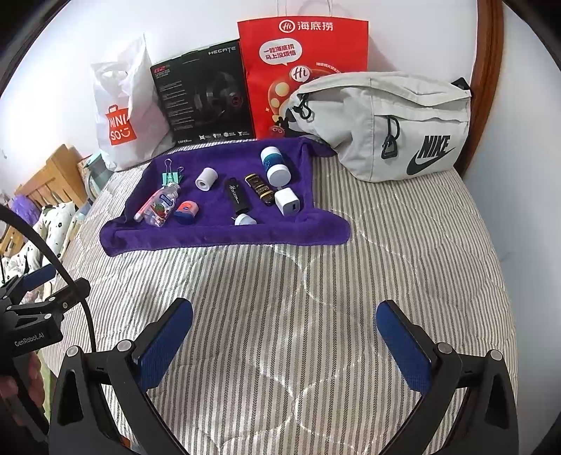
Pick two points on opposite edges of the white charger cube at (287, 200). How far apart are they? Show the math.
Actual size ~ 3.0 cm
Edge pixels: (277, 206), (297, 196)
Size in pixels = sqrt((297 - 277)**2 + (206 - 196)**2) = 22 px
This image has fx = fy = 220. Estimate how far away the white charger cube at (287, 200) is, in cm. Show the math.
Distance from the camera = focal length * actual size / size in pixels = 220 * 3.0 / 22 = 30.0 cm
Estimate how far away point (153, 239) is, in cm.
27.8
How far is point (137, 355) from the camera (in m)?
0.058
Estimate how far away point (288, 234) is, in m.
0.262
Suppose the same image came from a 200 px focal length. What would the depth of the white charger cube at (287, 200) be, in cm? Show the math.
Distance from the camera = focal length * actual size / size in pixels = 200 * 3.0 / 22 = 27.3 cm
